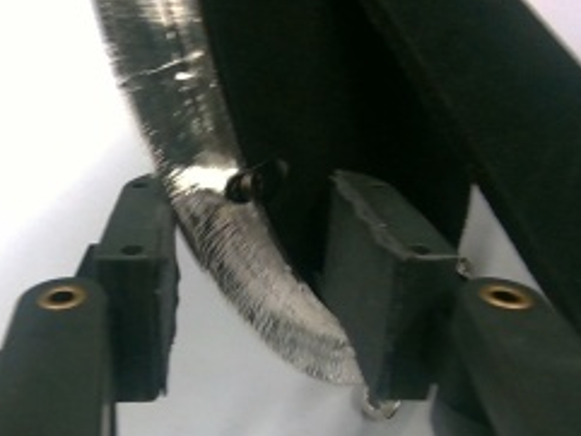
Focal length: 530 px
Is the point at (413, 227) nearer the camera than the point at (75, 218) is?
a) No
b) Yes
b
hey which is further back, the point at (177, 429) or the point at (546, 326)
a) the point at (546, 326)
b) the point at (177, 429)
b
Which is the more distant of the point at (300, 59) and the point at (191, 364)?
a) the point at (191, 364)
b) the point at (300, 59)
a
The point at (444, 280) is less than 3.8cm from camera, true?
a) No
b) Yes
a
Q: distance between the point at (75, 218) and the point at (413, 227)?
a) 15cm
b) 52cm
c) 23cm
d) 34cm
a
